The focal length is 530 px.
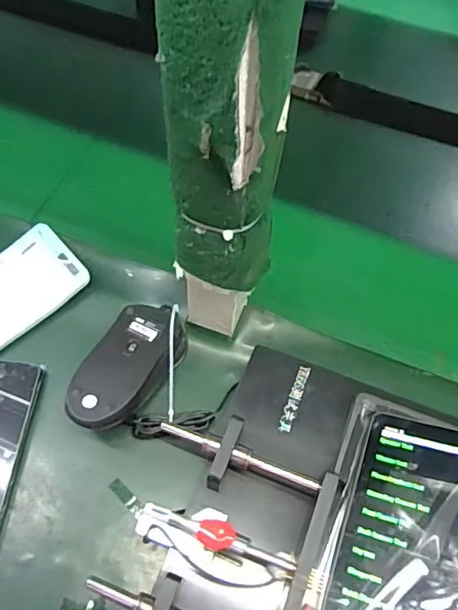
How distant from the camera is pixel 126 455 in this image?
41.0cm

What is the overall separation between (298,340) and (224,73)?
0.267 meters

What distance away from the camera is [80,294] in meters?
0.473

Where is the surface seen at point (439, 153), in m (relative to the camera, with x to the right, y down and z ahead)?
(0.243, -0.174, 0.619)

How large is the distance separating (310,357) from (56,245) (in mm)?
248

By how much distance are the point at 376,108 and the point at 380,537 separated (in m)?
0.491

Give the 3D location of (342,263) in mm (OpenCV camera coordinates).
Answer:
(109, -39, 511)

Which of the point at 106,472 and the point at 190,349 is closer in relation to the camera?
the point at 106,472

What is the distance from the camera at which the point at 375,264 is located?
51.1cm

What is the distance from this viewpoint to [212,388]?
43.8 centimetres

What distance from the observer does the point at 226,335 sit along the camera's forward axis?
454 millimetres

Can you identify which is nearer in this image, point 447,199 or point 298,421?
point 298,421

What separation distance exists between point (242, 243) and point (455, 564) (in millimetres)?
243

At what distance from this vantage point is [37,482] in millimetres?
399

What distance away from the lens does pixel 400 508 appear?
353 millimetres

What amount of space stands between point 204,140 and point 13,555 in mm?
319

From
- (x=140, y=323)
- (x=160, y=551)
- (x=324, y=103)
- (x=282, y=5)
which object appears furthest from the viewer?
(x=324, y=103)

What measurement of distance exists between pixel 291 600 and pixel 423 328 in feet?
0.896

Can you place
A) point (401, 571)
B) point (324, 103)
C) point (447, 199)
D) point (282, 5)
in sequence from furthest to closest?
point (324, 103) → point (447, 199) → point (401, 571) → point (282, 5)

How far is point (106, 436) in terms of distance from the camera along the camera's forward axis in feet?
1.382

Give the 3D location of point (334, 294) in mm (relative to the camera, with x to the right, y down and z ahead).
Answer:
(99, -9, 496)

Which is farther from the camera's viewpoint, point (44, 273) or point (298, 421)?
point (44, 273)

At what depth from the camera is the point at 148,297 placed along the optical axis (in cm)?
47.7
